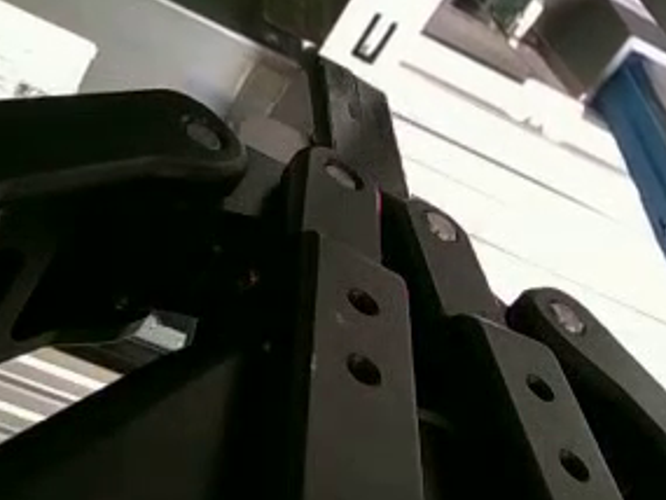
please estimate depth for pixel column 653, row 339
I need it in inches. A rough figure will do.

19 in

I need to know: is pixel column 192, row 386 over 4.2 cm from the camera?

yes

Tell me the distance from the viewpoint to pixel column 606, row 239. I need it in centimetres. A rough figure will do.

45 cm

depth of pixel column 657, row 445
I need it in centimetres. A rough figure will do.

10 cm

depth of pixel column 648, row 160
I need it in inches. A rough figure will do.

12 in

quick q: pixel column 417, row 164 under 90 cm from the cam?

yes

